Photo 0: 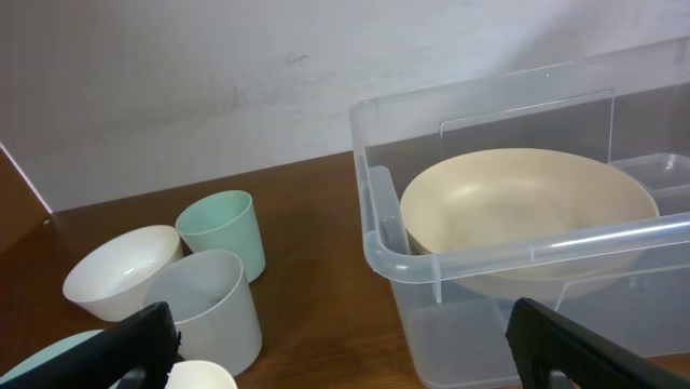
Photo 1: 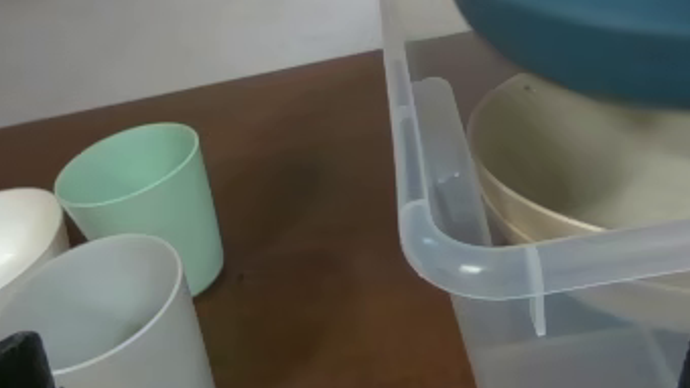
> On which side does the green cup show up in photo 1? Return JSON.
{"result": "left"}
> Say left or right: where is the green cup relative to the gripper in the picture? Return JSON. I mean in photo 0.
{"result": "left"}
